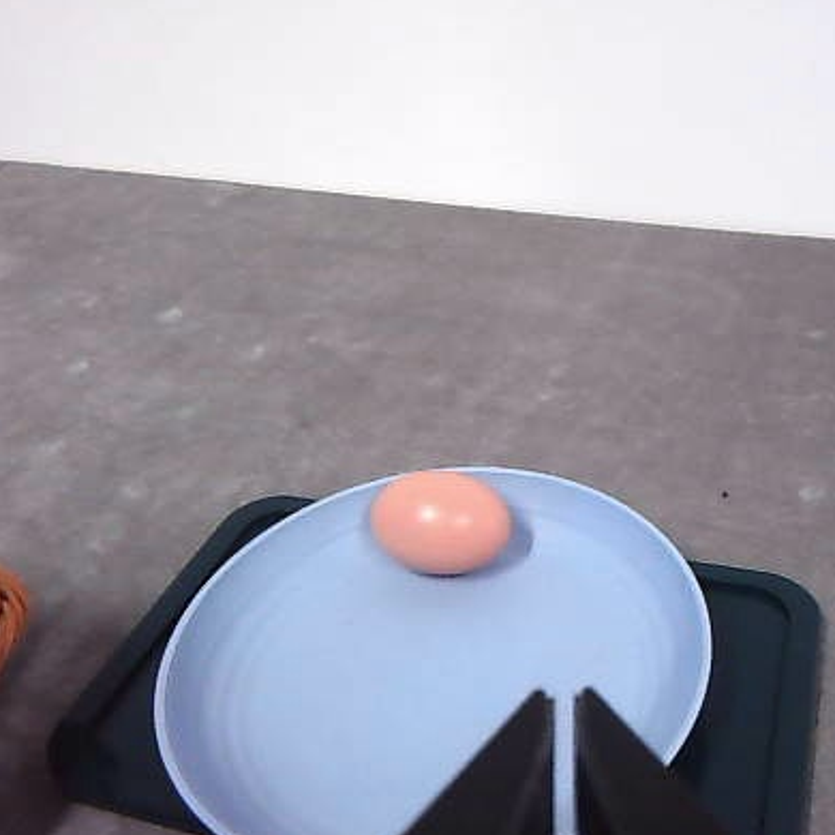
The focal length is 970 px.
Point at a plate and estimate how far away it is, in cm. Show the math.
Pixel: (335, 681)
Edge pixels: (155, 712), (710, 627)
Span in the image = sqrt((710 - 155)**2 + (712 - 627)**2) = 561 px
Real span ~ 19.5 cm
Depth = focal length * real span / span in the image = 970 * 19.5 / 561 = 33.7 cm
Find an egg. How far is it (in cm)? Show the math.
Pixel: (439, 521)
Edge pixels: (371, 523), (510, 523)
Span in the image = 510 - 371 = 139 px
Real span ~ 5.7 cm
Depth = focal length * real span / span in the image = 970 * 5.7 / 139 = 39.8 cm
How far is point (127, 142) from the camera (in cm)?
80.3
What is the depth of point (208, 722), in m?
0.345
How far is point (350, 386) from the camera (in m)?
0.548
